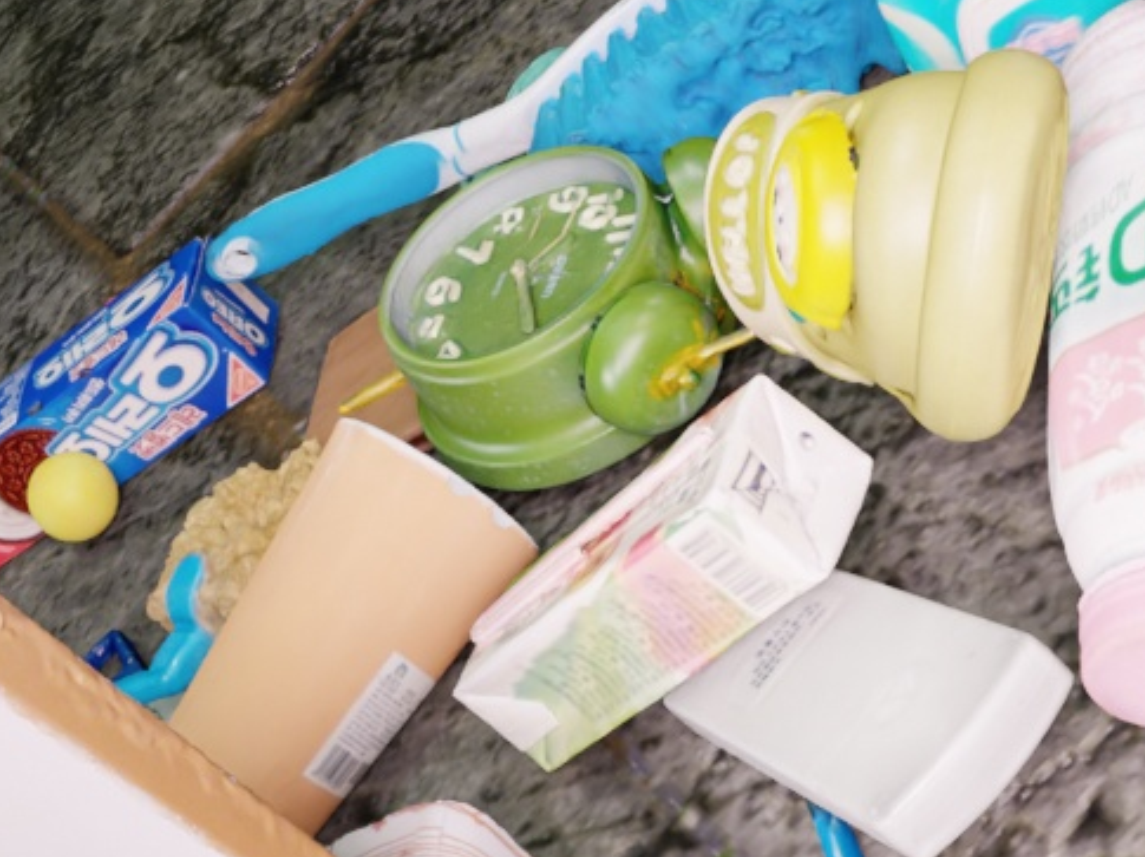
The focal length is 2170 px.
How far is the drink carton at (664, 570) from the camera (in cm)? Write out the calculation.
Edge pixels: (495, 731), (838, 430)
Physical span ≈ 12.4 cm
Apparent span = √((838 − 495)² + (731 − 430)²) = 456 px
Distance from the camera = focal length × physical span / apparent span = 2170 × 12.4 / 456 = 59.0 cm
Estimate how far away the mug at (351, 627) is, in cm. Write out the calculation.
Edge pixels: (453, 472), (222, 769)
Physical span ≈ 12.1 cm
Apparent span = √((453 − 222)² + (769 − 472)²) = 376 px
Distance from the camera = focal length × physical span / apparent span = 2170 × 12.1 / 376 = 69.8 cm
